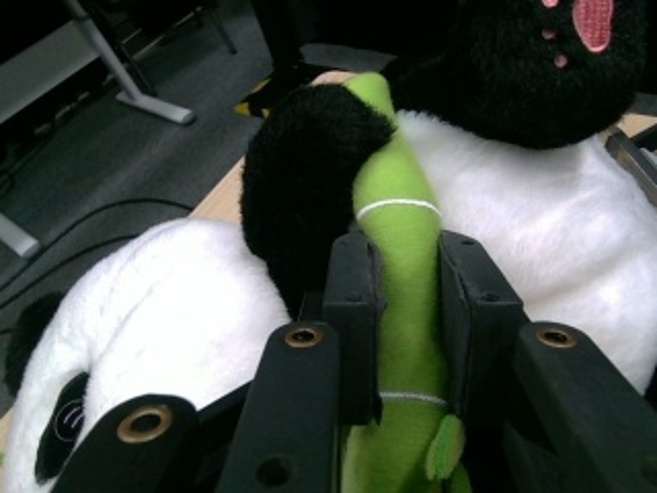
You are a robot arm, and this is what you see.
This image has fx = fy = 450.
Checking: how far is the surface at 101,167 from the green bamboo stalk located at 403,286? Looks like 198.7 centimetres.
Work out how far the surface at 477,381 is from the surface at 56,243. It's about 181.0 centimetres.
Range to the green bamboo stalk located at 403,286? The green bamboo stalk located at 403,286 sits about 10.4 centimetres away.
